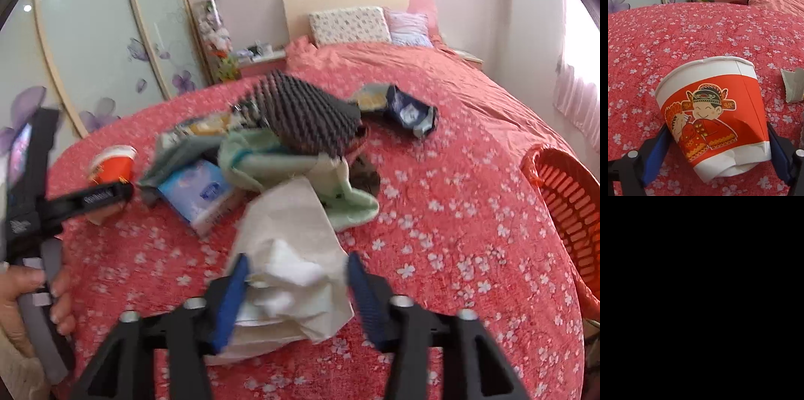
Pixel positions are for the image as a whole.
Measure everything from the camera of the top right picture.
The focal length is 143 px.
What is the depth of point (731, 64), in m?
0.097
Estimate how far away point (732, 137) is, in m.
0.081
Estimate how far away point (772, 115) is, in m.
0.132
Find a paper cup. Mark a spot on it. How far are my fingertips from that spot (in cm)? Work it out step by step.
Where the fingertips would meet: at (717, 127), depth ~ 13.1 cm
Paper cup: at (712, 114), depth ~ 8.4 cm
Ahead = object depth - fingertip depth = 8.4 - 13.1 = -4.7 cm
Right of the fingertips ~ -0.3 cm
Down from the fingertips ~ -2.0 cm
Total distance = sqrt(ahead**2 + right**2 + down**2) = sqrt((-4.7)**2 + (-0.3)**2 + (-2.0)**2) = 5.1 cm
